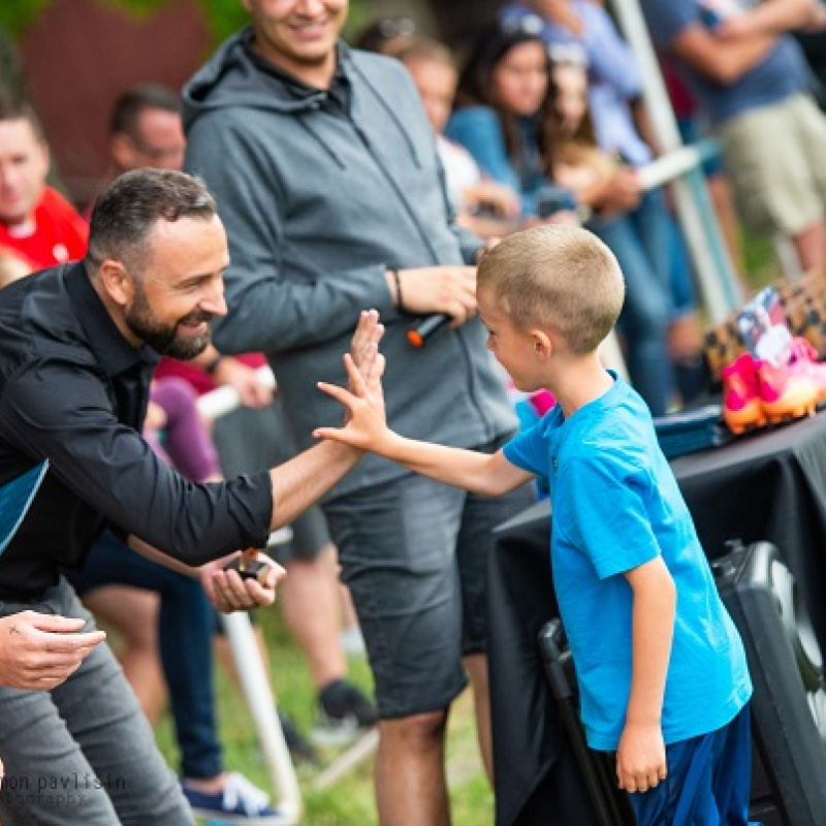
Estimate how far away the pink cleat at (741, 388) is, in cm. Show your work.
Edge pixels: (736, 359), (749, 431)
Actual size ≈ 15.8 cm
Apparent size = √((749 − 736)² + (431 − 359)²) = 73 px
Focal length ≈ 3660 px
Distance from the camera = focal length × actual size ÷ apparent size = 3660 × 15.8 ÷ 73 = 792.2 cm
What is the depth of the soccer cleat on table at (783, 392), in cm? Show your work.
Edge pixels: (758, 392), (819, 392)
Actual size ≈ 13.0 cm
Apparent size = 819 − 758 = 61 px
Distance from the camera = focal length × actual size ÷ apparent size = 3660 × 13.0 ÷ 61 = 780.0 cm
